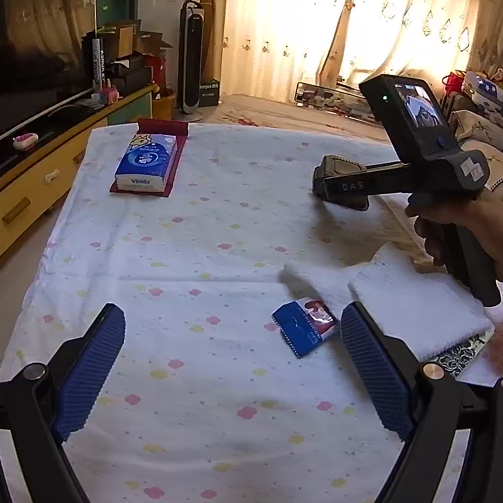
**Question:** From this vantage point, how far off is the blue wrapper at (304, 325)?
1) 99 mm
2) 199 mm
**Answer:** 2)

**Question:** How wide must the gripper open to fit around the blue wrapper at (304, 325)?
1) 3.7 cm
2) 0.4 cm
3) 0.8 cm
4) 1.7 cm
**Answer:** 1)

